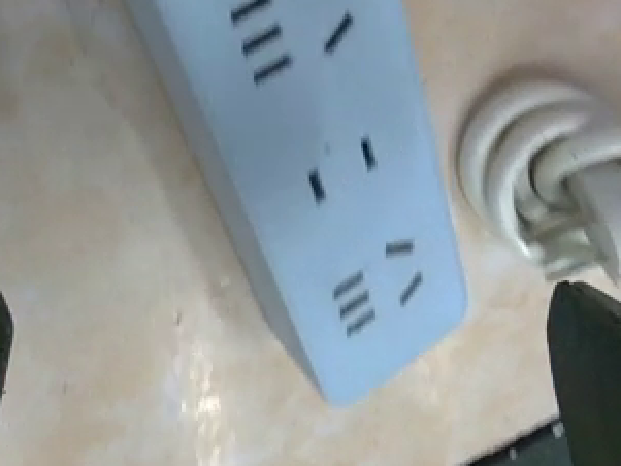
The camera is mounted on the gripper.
Prompt: How far does the camera sit from point (x=560, y=87) (centimetres)? Roughly is fine. Say it as you would aloud.
Response: Twenty-three centimetres

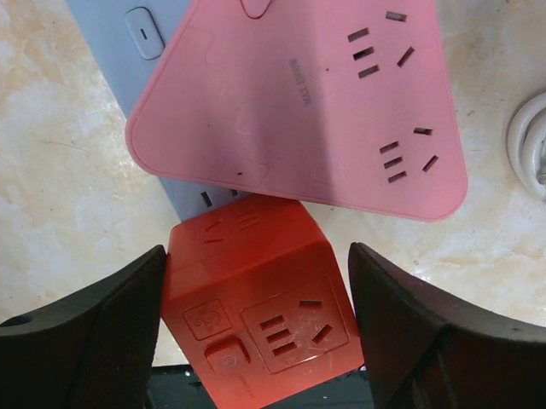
Prompt: How far does the camera sit from point (x=348, y=80) (centimetres)? Roughly is fine. Say it as you would aloud.
Response: Thirteen centimetres

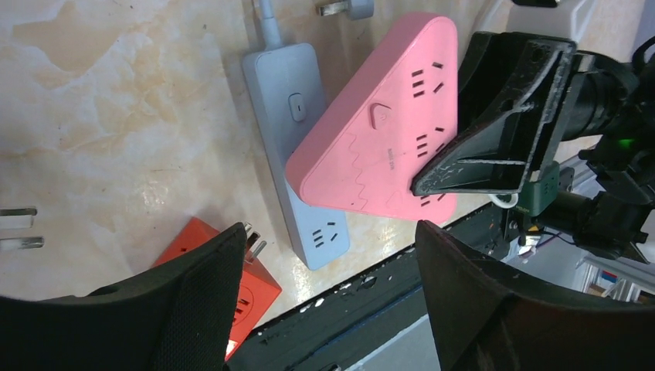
Prompt: How far does the camera sit from point (x=448, y=22) (centimetres)? Roughly is fine. Say it as you would aloud.
Response: Nineteen centimetres

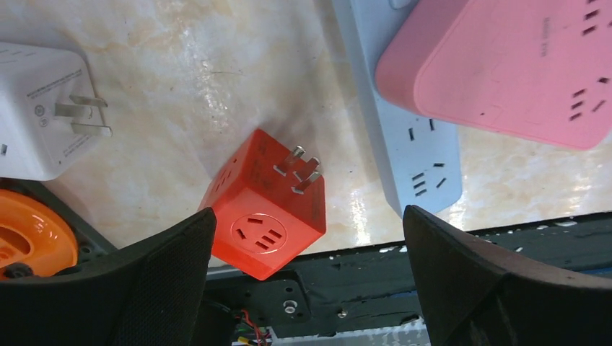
Prompt: How far does the camera sit from point (x=236, y=131) (centimetres)? Roughly is fine. Say it as you would aloud.
Response: Twenty centimetres

